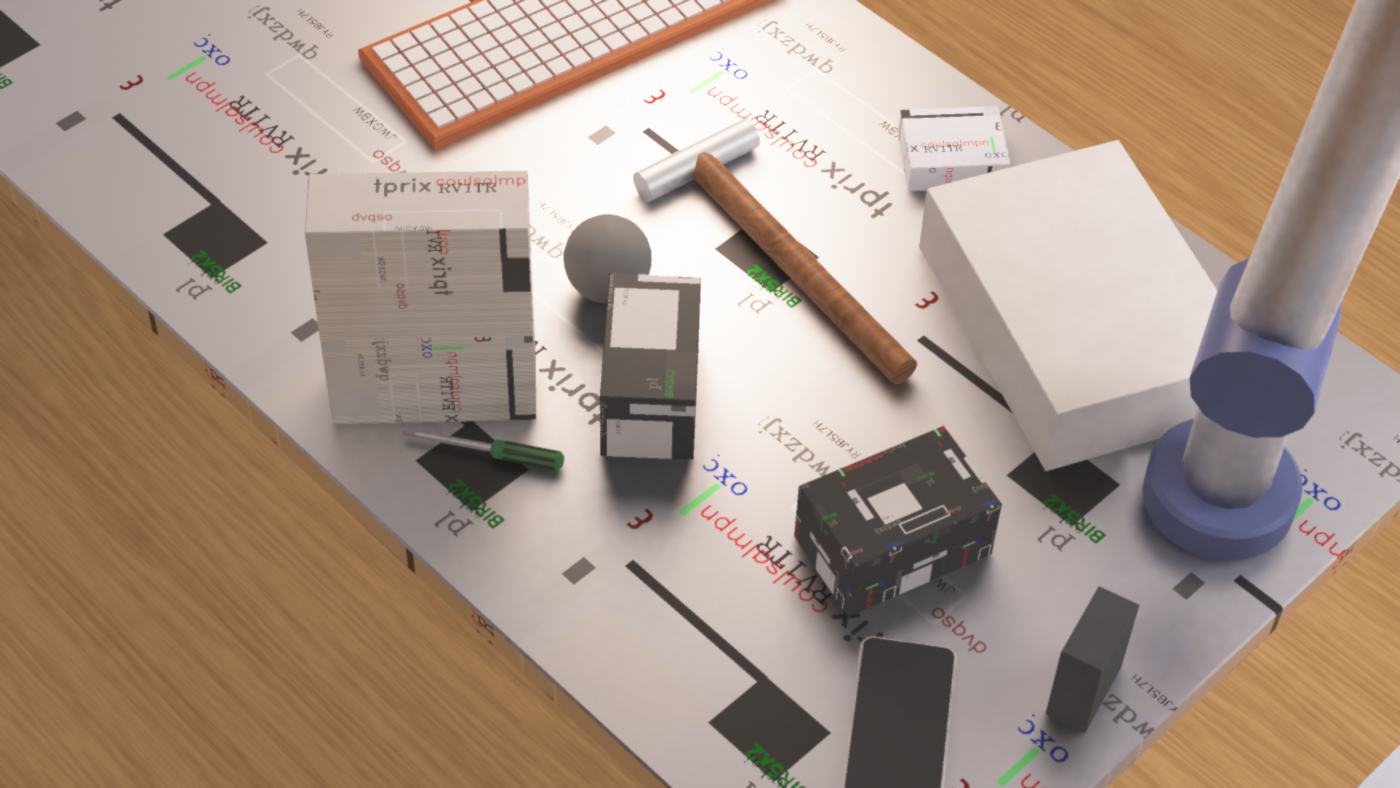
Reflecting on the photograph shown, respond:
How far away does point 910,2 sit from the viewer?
3.298 metres

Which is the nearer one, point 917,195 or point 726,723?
point 726,723

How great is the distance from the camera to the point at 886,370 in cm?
189.9

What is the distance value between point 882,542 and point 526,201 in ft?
1.130

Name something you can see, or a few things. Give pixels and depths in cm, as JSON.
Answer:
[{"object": "box", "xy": [1073, 298], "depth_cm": 187.8}]

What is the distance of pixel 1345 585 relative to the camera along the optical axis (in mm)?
2722

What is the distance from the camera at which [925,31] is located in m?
3.263

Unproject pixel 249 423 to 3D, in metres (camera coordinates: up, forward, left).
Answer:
(-0.034, 2.825, 0.513)

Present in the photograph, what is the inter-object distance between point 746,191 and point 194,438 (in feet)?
3.393

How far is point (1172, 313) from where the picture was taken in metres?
1.871

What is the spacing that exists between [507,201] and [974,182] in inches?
16.38

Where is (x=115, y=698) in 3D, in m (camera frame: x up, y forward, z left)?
(-0.318, 2.592, 0.610)

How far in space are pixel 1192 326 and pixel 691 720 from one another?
48.9 cm

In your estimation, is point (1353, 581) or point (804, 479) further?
point (1353, 581)

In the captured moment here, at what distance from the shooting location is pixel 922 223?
6.488 feet

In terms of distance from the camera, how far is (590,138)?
6.787 ft

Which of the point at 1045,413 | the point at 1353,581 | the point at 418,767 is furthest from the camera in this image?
the point at 1353,581

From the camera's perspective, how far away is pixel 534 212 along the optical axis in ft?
6.609
